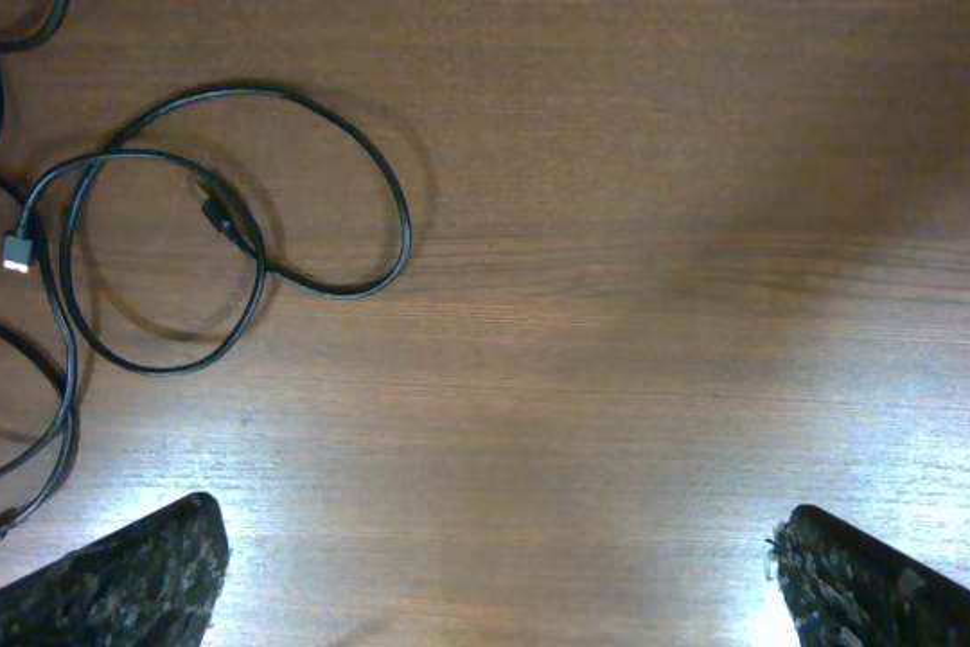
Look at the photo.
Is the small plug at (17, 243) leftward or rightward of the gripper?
Left
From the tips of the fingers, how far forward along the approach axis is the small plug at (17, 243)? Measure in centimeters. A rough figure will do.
27 cm
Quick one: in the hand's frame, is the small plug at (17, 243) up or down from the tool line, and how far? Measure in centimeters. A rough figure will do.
Down: 4 cm
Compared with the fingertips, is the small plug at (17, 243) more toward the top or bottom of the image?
Top
